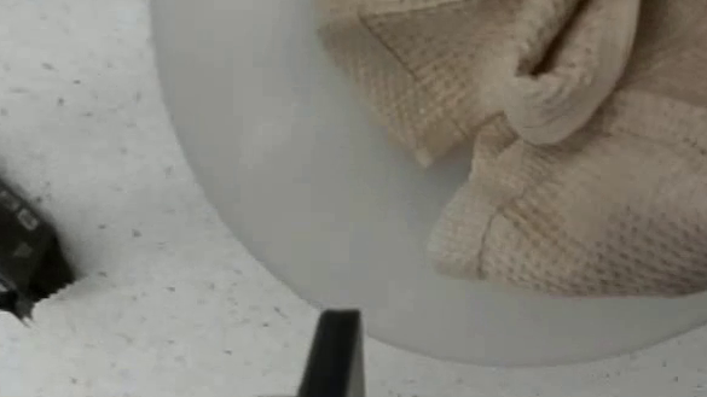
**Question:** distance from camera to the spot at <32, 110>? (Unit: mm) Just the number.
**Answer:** 299

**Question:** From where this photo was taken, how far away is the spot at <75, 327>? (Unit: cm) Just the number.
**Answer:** 33.6

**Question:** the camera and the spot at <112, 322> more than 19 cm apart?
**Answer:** Yes

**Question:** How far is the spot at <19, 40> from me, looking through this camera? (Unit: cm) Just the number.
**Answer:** 29.0

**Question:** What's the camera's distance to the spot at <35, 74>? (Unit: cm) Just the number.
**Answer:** 29.4

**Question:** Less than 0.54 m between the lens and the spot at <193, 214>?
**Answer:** Yes

